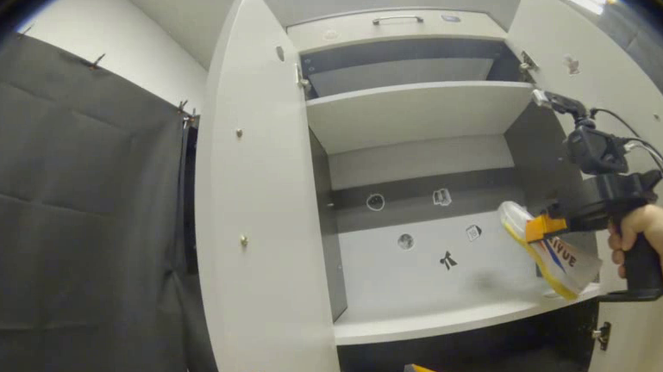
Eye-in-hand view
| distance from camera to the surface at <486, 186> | 60.7cm. |
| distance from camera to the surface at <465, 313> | 35.4cm. |
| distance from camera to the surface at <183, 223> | 86.3cm. |
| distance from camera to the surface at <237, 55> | 26.0cm. |
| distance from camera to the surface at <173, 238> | 82.5cm. |
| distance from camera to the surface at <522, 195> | 57.7cm. |
